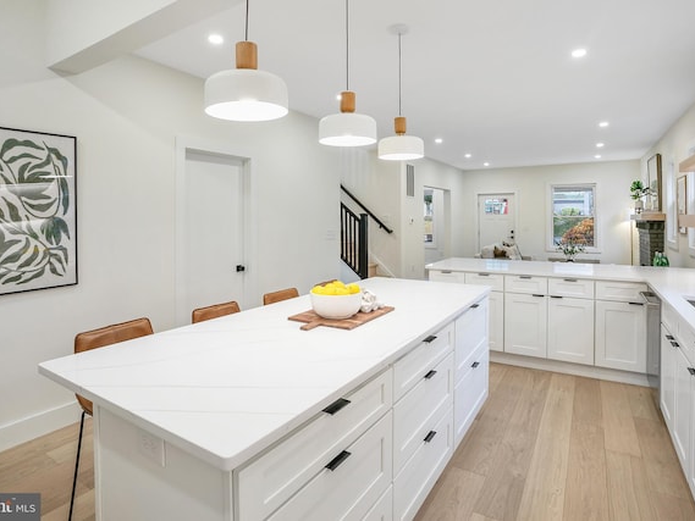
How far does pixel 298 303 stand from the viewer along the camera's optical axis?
2.49 m

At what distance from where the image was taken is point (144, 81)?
309 cm

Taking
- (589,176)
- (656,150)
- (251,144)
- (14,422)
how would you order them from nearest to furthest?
(14,422) < (251,144) < (656,150) < (589,176)

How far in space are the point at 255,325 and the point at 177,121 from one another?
2188mm

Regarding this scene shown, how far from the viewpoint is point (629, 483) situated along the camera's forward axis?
2.14 m

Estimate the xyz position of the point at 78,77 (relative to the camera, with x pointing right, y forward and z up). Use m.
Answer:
(-1.76, 2.70, 1.20)

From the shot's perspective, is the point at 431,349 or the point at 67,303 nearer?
the point at 431,349

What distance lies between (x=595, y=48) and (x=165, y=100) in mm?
3218

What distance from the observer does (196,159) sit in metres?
3.59

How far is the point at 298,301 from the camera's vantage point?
2531 mm

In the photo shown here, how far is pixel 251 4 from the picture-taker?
7.86 ft

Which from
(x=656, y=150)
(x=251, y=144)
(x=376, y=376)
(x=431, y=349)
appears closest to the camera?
(x=376, y=376)

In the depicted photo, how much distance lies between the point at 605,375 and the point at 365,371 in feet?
10.5

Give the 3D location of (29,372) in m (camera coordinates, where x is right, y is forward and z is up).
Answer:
(-1.96, 2.56, -0.69)

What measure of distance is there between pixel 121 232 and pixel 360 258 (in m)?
3.47

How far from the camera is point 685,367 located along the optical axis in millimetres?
2004

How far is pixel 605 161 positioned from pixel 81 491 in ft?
32.8

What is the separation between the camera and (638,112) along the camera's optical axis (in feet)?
15.4

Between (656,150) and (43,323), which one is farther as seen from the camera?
(656,150)

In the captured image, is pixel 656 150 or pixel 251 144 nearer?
pixel 251 144

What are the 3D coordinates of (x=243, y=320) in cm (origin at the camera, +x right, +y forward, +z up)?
(-51, 205, -30)

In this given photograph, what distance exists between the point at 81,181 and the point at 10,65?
0.72 metres

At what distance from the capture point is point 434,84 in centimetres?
374
